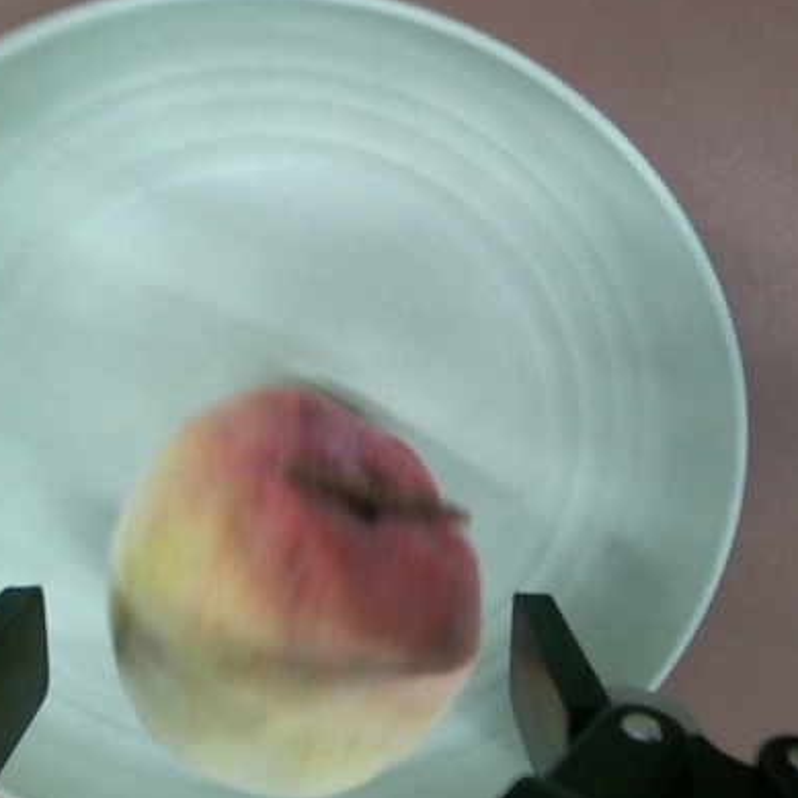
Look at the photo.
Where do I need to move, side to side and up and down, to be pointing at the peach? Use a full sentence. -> You point straight at the peach after moving 0.3 centimetres right and 1.6 centimetres up.
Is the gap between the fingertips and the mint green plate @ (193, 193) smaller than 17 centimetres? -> Yes.
